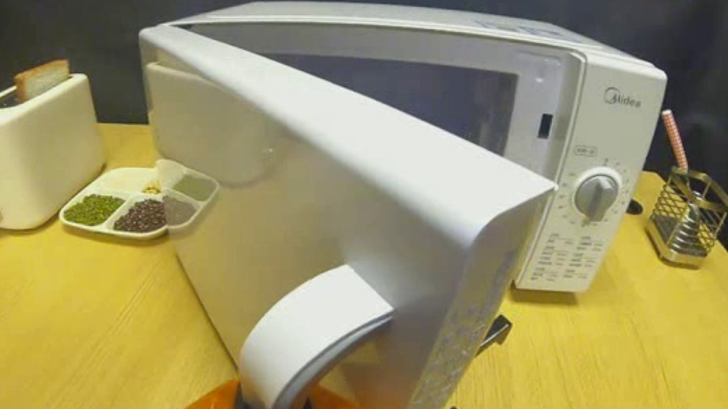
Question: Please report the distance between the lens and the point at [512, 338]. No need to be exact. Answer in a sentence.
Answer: The point at [512, 338] sits about 341 millimetres away.

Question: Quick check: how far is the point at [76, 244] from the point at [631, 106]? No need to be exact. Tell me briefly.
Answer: approx 540 millimetres

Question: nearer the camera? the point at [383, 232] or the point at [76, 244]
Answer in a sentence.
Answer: The point at [383, 232] is nearer.

